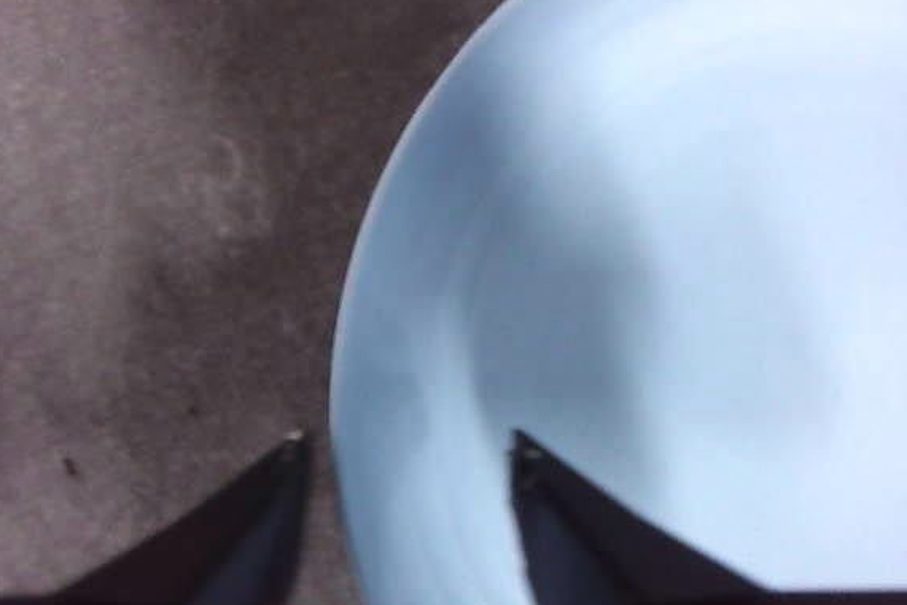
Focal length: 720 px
(1) The plate at <637, 293> sits on which side of the fingers, left or right?
Solution: For alignment with the plate at <637, 293>, the direction of travel is right.
(2) Find the distance between the plate at <637, 293> and the camera. (Unit: cm) Round it.
Solution: The camera is separated from the plate at <637, 293> by 16 centimetres.
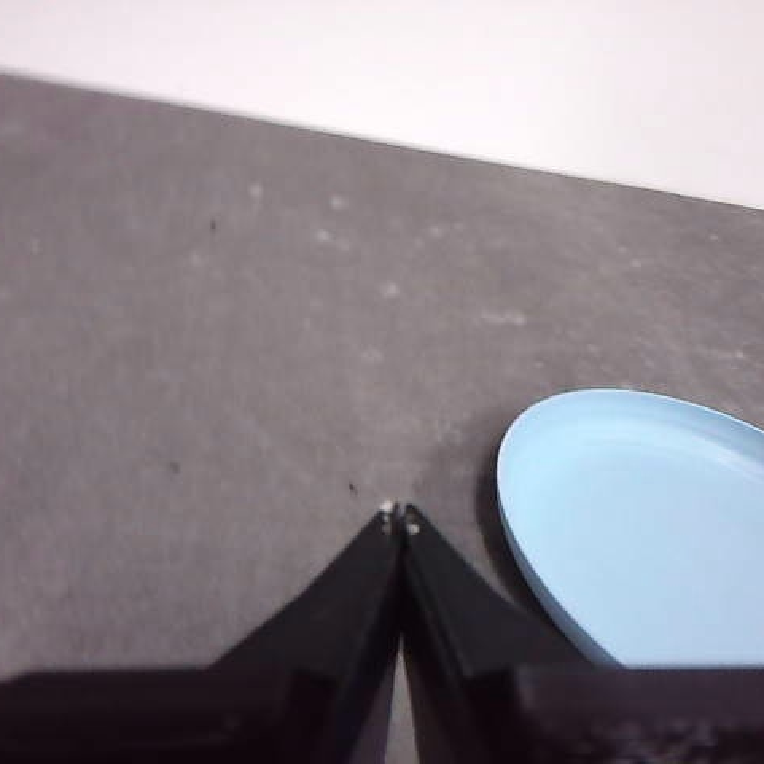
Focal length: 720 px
(3) The plate at <705, 549> sits on which side of the fingers, left or right?
Solution: For alignment with the plate at <705, 549>, the direction of travel is right.
(4) Find the distance between the plate at <705, 549> and the camera. (Unit: cm) Round it.
Solution: The camera is separated from the plate at <705, 549> by 33 centimetres.
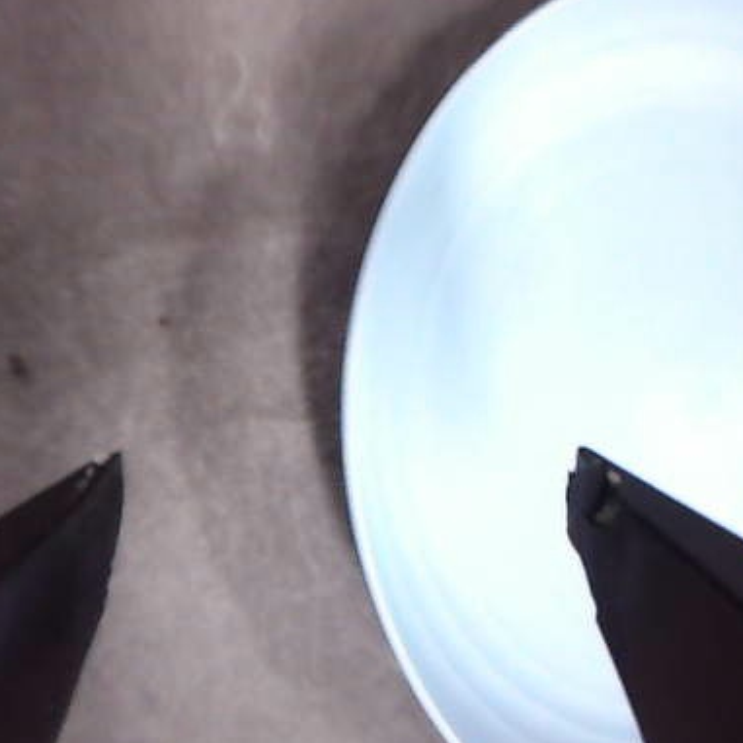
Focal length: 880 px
(5) The plate at <646, 320> sits on which side of the fingers, left or right?
Solution: For alignment with the plate at <646, 320>, the direction of travel is right.
(6) Find the distance between the plate at <646, 320> and the camera. (Unit: cm) Round it.
Solution: The camera is separated from the plate at <646, 320> by 21 centimetres.
